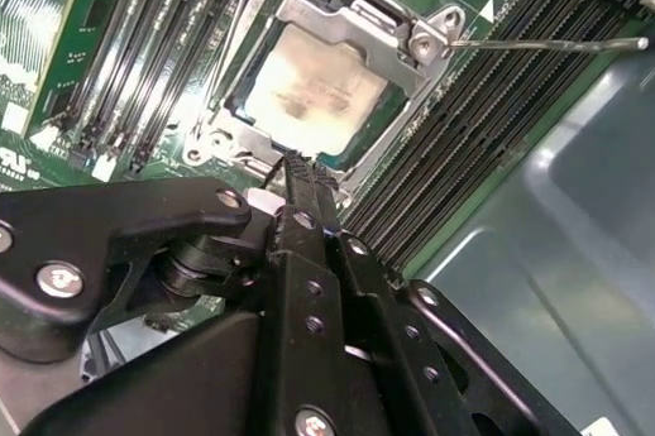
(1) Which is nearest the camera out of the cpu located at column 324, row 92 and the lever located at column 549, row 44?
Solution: The cpu located at column 324, row 92 and the lever located at column 549, row 44 differ in depth, and the closer of them is the lever.
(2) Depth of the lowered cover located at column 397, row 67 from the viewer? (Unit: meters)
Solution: The camera sees the lowered cover located at column 397, row 67 at a depth of 0.179 meters.
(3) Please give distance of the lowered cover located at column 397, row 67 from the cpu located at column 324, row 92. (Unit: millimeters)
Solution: A string stretched from the lowered cover located at column 397, row 67 to the cpu located at column 324, row 92 would measure 27 millimeters.
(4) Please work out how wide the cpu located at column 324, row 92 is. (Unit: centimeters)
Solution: A grasp on the cpu located at column 324, row 92 requires a jaw opening of about 4.4 centimeters.
